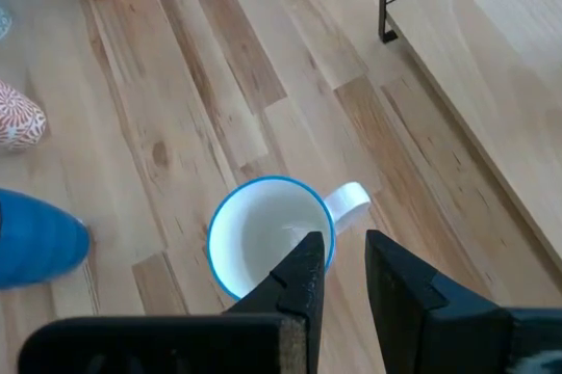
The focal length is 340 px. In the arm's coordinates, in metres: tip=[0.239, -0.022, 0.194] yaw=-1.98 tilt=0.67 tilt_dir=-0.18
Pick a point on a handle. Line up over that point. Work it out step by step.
Handle: at (347, 202)
Going straight down, the gripper lands at: (367, 273)
Offset right in the picture ≈ -0.008 m
Offset up in the picture ≈ 0.042 m
Picture right, in the arm's axes = (cos(yaw), sin(yaw)) = (cos(-1.98), sin(-1.98)) = (-0.398, -0.917)
Picture up, in the arm's axes = (-sin(yaw), cos(yaw)) = (0.917, -0.398)
Move = offset right × picture right + offset up × picture up = -0.008 × (-0.398, -0.917) + 0.042 × (0.917, -0.398) = (0.042, -0.009) m
Goal = tip + move = (0.239, -0.022) + (0.042, -0.009) = (0.281, -0.031) m
Distance to move = √(0.042² + (-0.009)²) = 0.043 m
Lined up to begin with (within 0.02 m)? 0.043 ≥ 0.02, so no
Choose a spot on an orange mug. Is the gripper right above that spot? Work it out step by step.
Orange mug: at (9, 118)
Going straight down, the gripper lands at: (367, 273)
Offset right in the picture ≈ -0.368 m
Offset up in the picture ≈ 0.160 m
Picture right, in the arm's axes = (cos(yaw), sin(yaw)) = (cos(-1.98), sin(-1.98)) = (-0.398, -0.917)
Picture up, in the arm's axes = (-sin(yaw), cos(yaw)) = (0.917, -0.398)
Move = offset right × picture right + offset up × picture up = -0.368 × (-0.398, -0.917) + 0.160 × (0.917, -0.398) = (0.293, 0.274) m
Goal = tip + move = (0.239, -0.022) + (0.293, 0.274) = (0.532, 0.252) m
Distance to move = √(0.293² + 0.274²) = 0.401 m
Lined up (within 0.02 m)? 0.401 ≥ 0.02, so no
